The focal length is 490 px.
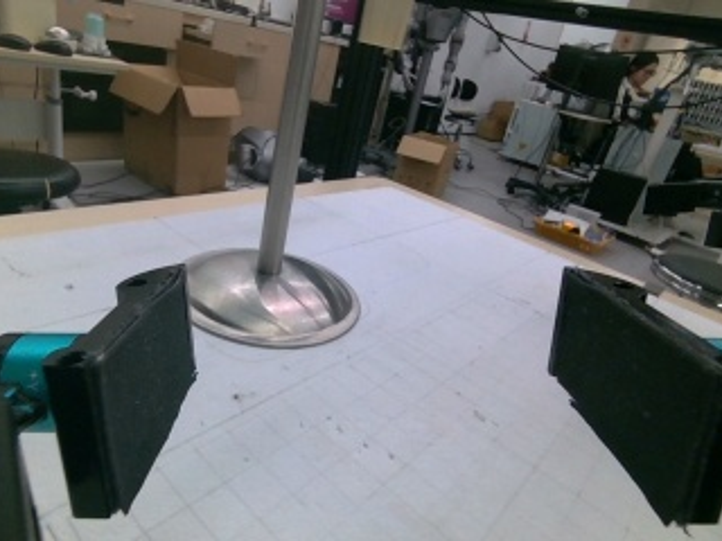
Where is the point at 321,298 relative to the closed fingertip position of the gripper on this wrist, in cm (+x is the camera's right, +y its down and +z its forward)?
(-3.2, 1.4, 26.3)

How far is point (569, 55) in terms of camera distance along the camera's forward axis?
3511 mm

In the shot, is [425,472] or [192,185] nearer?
[425,472]

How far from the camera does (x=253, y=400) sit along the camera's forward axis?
271 millimetres

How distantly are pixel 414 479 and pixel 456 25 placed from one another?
3.75m

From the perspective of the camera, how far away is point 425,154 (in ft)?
9.73

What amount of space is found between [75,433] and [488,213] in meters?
3.19

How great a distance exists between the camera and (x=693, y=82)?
3162 mm

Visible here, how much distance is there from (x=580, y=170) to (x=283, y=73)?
2.30 metres

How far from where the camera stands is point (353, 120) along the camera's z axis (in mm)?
1480

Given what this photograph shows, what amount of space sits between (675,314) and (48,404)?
605 mm

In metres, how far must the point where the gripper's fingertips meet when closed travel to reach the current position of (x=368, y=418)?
0.18

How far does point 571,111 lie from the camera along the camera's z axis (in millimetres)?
3499

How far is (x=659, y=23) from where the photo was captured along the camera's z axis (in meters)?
1.01

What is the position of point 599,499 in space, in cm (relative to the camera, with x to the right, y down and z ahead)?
(12.5, 12.1, 26.7)

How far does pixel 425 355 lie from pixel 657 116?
3.64 meters

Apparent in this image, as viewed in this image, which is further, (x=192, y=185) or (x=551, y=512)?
(x=192, y=185)

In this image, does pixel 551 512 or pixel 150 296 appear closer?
pixel 150 296

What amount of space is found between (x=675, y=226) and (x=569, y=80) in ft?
4.23

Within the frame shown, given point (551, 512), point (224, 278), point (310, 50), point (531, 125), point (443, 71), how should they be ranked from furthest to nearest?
point (531, 125) > point (443, 71) > point (224, 278) > point (310, 50) > point (551, 512)

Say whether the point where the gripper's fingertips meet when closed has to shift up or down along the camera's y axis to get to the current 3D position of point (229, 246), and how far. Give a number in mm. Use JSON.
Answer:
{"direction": "up", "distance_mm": 29}

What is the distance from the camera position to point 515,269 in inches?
21.93

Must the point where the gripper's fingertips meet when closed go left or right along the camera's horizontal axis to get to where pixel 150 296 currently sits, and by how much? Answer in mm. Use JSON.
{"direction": "left", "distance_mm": 36}

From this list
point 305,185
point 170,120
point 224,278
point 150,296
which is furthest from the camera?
point 170,120

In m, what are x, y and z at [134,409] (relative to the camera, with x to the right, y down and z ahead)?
(-0.033, 0.020, 0.069)

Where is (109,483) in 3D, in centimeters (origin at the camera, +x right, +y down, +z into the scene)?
(-3.4, 2.9, 6.3)

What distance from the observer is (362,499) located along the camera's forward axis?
0.753ft
